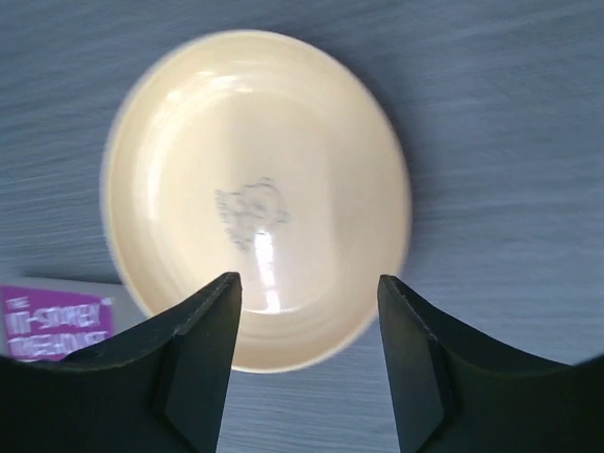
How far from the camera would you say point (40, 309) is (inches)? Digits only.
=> 12.4
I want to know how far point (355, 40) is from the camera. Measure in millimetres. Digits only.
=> 225
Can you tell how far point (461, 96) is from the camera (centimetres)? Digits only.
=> 20.9
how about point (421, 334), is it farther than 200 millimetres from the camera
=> no
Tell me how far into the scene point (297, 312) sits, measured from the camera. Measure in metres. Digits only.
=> 0.247
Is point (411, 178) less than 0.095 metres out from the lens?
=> no
